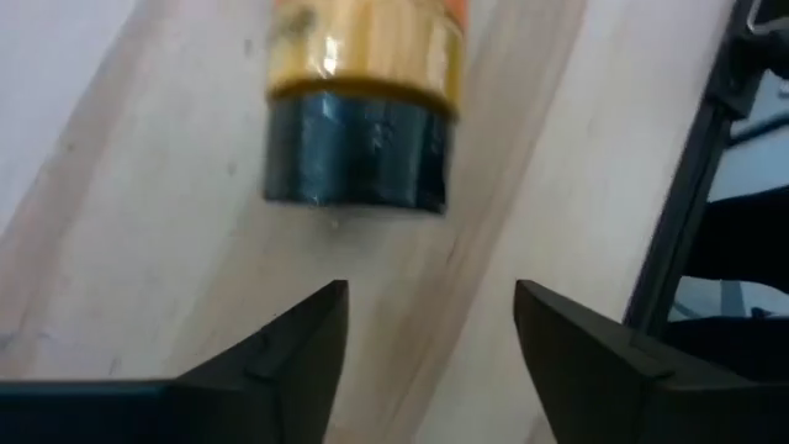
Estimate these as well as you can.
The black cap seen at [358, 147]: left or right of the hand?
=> left
